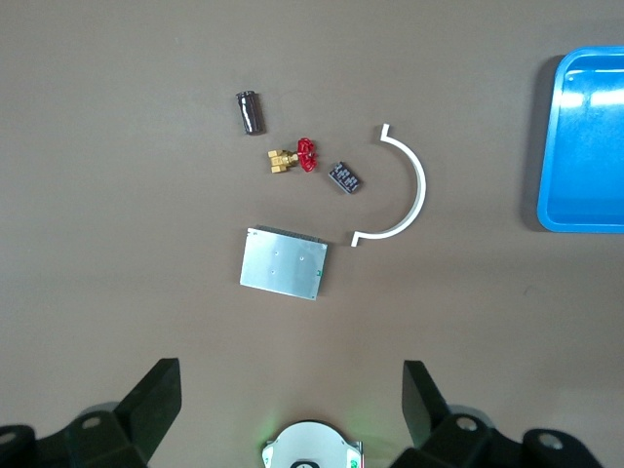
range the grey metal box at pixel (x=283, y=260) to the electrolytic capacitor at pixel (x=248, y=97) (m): 0.26
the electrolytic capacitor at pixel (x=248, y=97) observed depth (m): 0.58
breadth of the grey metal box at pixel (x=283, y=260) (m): 0.13
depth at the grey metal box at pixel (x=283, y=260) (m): 0.61
